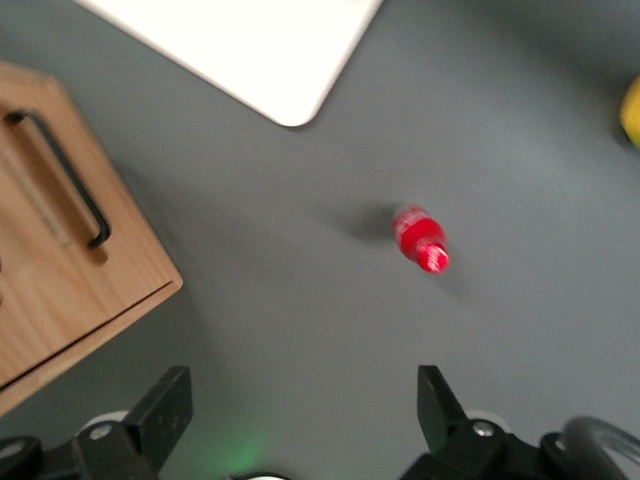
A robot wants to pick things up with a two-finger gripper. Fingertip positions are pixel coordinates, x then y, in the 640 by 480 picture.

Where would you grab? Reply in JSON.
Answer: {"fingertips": [[413, 278], [438, 220]]}

